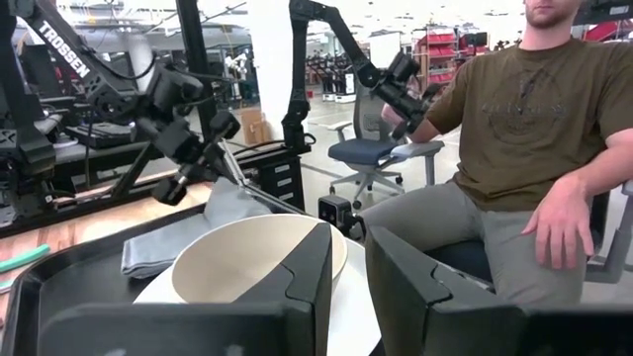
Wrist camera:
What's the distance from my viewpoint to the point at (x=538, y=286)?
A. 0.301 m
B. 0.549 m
B
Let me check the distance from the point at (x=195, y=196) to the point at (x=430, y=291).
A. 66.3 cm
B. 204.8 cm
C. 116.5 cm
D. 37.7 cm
A
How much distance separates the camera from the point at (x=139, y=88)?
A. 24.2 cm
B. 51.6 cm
B
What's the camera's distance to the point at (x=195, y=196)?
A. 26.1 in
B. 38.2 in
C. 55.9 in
A
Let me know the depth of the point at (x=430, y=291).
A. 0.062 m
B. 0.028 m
A
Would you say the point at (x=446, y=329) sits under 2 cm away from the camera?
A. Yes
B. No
B
